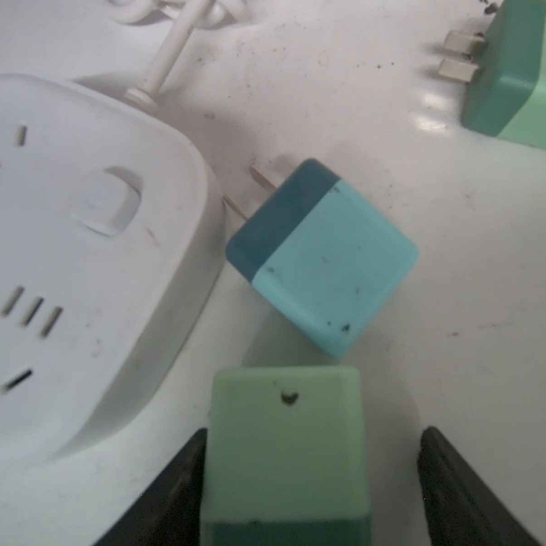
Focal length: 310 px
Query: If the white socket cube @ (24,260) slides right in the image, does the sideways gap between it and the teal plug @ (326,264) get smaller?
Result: Yes.
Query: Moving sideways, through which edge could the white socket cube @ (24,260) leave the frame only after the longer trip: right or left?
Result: Right.
